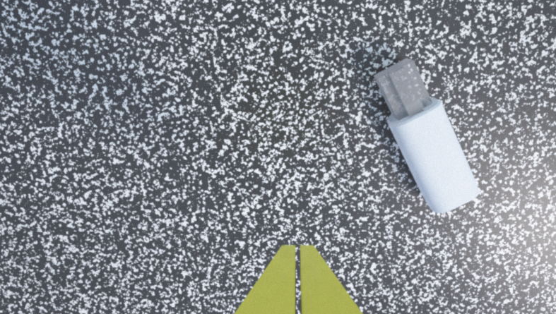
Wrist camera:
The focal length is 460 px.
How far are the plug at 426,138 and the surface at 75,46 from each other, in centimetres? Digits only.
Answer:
11
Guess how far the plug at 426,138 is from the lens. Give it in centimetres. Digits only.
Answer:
14
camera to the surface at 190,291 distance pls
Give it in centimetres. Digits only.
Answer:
17
